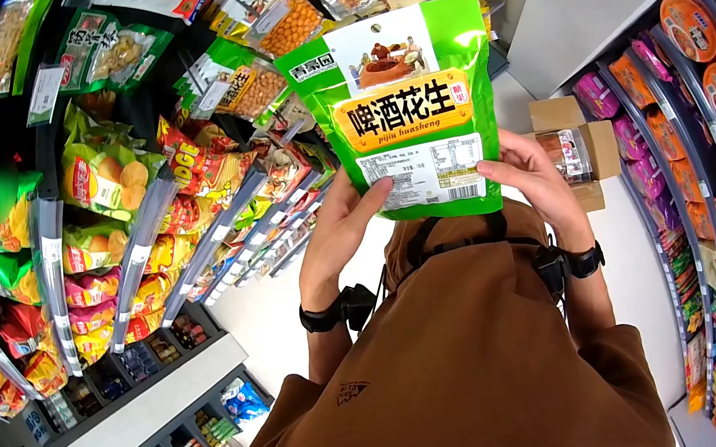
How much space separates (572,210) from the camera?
0.242m

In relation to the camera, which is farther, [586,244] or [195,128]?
[195,128]

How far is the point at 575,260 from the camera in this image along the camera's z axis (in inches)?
10.67

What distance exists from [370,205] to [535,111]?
999 mm

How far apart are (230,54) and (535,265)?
59.9 centimetres

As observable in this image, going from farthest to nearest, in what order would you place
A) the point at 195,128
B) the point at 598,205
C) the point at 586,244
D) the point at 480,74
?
the point at 598,205, the point at 195,128, the point at 586,244, the point at 480,74

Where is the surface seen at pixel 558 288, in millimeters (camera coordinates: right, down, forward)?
(267, 83, 312)

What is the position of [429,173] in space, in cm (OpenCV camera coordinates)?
(7.0, -5.0, 27.5)

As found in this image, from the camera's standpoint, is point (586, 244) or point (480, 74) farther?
point (586, 244)

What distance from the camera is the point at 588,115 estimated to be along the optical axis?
989mm

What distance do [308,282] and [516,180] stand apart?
23.5 cm

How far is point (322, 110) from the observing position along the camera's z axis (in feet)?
0.784

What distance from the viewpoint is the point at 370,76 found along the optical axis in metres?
0.211

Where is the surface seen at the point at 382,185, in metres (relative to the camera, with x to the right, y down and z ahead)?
(0.024, -0.038, 0.284)

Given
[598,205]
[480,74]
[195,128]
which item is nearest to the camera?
[480,74]

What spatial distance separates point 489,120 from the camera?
0.228m

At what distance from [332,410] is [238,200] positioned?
2.012 feet

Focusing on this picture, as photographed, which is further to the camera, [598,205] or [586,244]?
[598,205]

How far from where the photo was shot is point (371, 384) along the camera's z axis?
23.3 cm

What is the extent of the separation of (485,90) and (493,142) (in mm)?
58

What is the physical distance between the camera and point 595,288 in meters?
0.273

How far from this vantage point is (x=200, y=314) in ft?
6.688

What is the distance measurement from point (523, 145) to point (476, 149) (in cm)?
5.6
